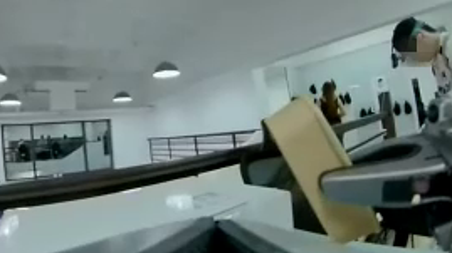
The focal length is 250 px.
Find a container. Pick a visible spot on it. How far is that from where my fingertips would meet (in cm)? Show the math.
Where the fingertips would meet: at (236, 209), depth ~ 11.0 cm
Container: at (311, 168), depth ~ 21.7 cm
Forward = object depth - fingertip depth = 21.7 - 11.0 = 10.7 cm
Right of the fingertips ~ 7.5 cm
Down from the fingertips ~ 1.5 cm
Straight-line distance = sqrt(forward**2 + right**2 + down**2) = sqrt(10.7**2 + 7.5**2 + 1.5**2) = 13.2 cm
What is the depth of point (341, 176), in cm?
18.2
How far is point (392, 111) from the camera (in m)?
2.95
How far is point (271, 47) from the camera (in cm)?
441.5
